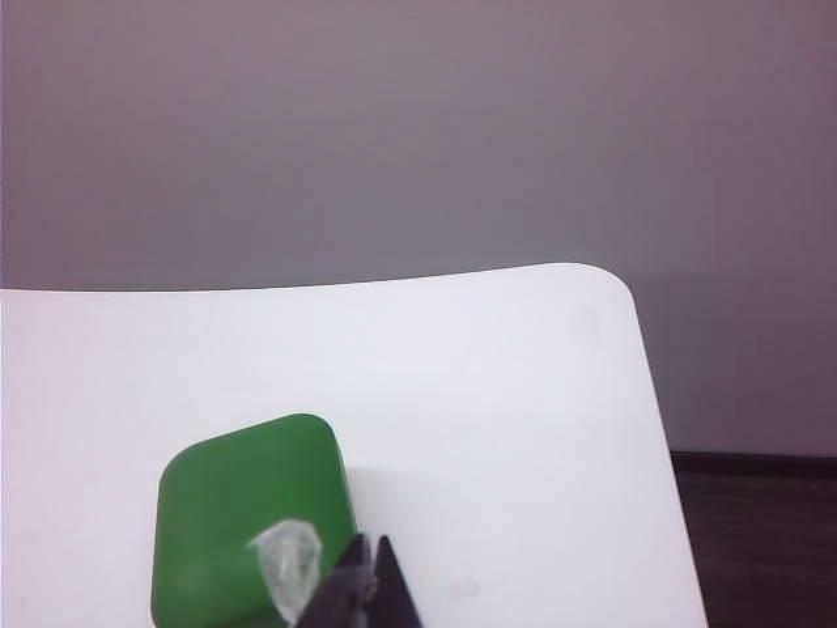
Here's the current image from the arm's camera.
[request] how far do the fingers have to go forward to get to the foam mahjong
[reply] roughly 0.106 m
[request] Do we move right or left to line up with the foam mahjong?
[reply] left
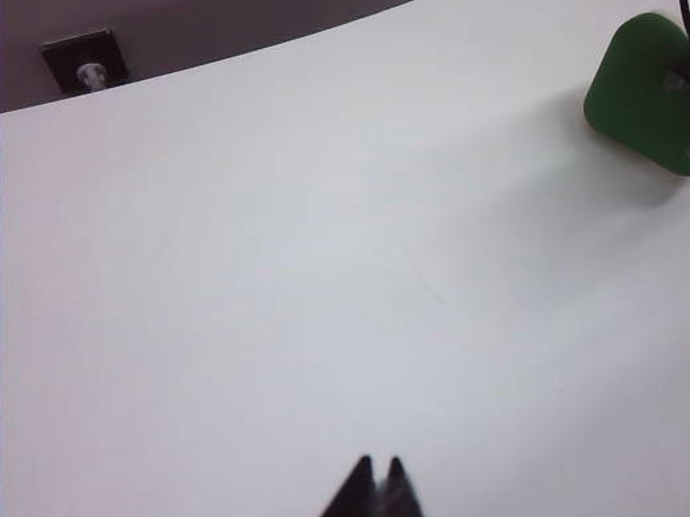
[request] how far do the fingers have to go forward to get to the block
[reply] roughly 0.344 m
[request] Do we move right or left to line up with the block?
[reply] right
